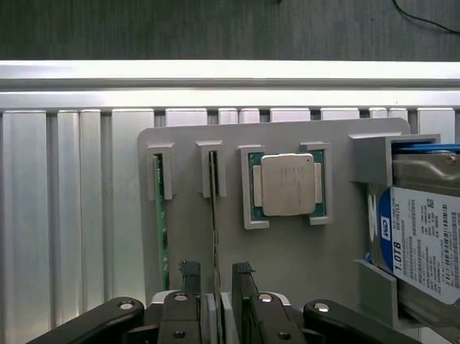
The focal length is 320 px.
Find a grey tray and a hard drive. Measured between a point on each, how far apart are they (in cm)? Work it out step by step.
Grey tray: at (185, 142), depth ≈ 23.3 cm
Hard drive: at (419, 230), depth ≈ 18.5 cm
Gap in the image plane ≈ 15.0 cm
Depth gap = 23.3 − 18.5 = 4.8 cm
Distance = √(gap in the image plane² + depth gap²) = √(15.0² + 4.8²) = 15.7 cm
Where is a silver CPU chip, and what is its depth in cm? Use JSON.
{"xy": [288, 185], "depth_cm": 22.3}
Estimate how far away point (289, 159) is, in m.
0.223
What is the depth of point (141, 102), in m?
0.239
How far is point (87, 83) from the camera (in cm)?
23.8
